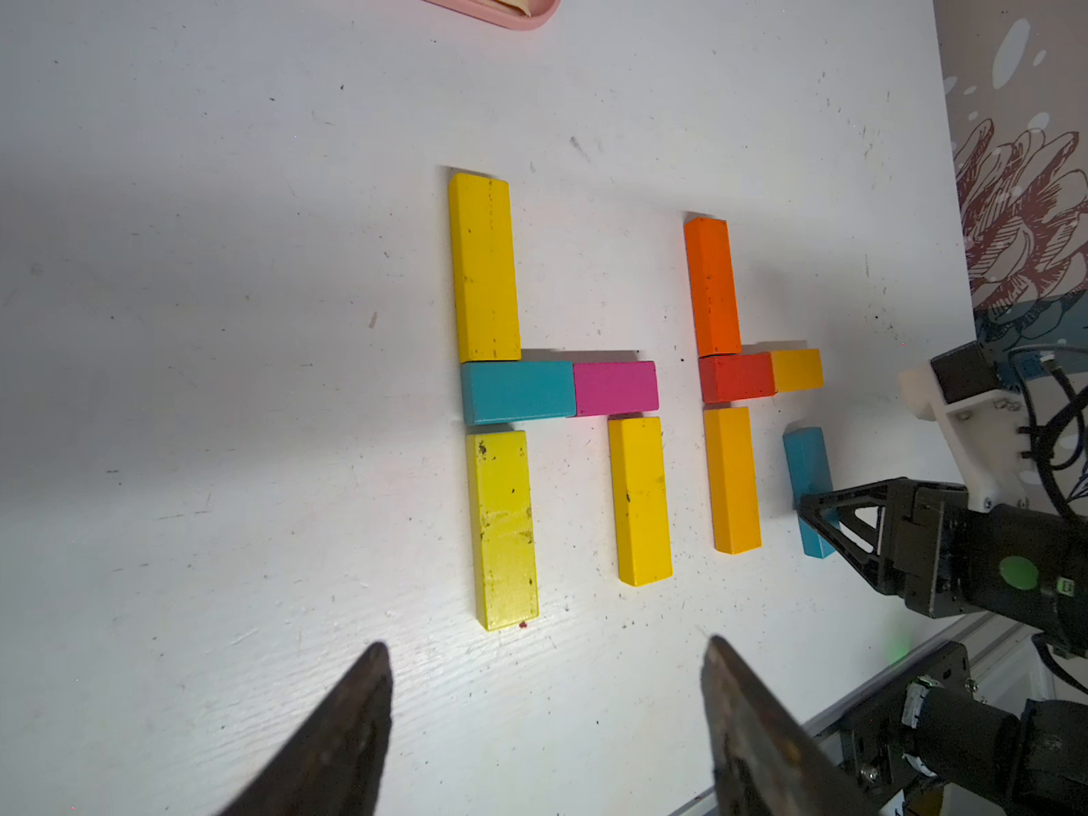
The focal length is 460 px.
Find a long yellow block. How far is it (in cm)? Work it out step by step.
Position in the image: (634, 434)
Edges: (614, 503), (666, 499)
Size in the image = sqrt((666 - 614)**2 + (503 - 499)**2) = 52 px
Real size ~ 3.2 cm
Depth = focal length * real size / size in the image = 460 * 3.2 / 52 = 28.3 cm
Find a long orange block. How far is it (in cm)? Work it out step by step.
Position in the image: (706, 230)
Edges: (704, 217), (720, 353)
Size in the image = sqrt((720 - 704)**2 + (353 - 217)**2) = 137 px
Real size ~ 8.8 cm
Depth = focal length * real size / size in the image = 460 * 8.8 / 137 = 29.5 cm
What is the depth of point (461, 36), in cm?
24.9
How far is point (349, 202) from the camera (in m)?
0.216
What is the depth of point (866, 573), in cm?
29.3
